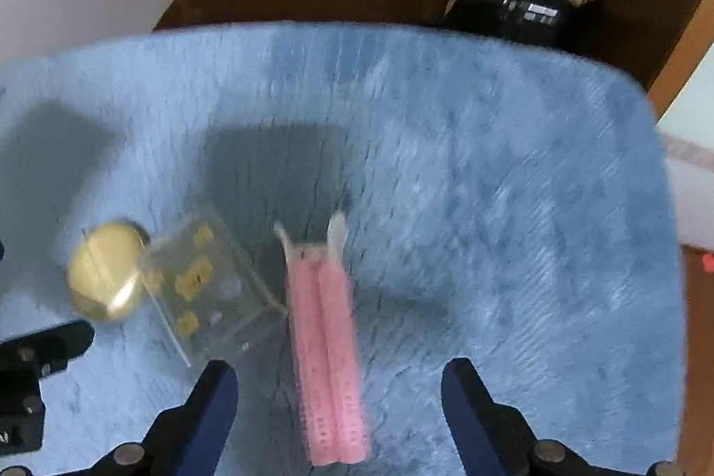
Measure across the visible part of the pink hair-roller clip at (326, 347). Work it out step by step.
Real size ~ 9.0 cm
Endpoints: (312, 244), (343, 462)
Apparent size = sqrt((343 - 312)**2 + (462 - 244)**2) = 220 px
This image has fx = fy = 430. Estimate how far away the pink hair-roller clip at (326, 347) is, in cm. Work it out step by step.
Depth = focal length * real size / apparent size = 430 * 9.0 / 220 = 17.6 cm
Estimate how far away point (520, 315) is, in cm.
18.0
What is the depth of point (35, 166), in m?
0.25
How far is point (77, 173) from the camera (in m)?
0.24
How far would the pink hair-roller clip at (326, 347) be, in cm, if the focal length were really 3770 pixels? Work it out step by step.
Depth = focal length * real size / apparent size = 3770 * 9.0 / 220 = 154.2 cm
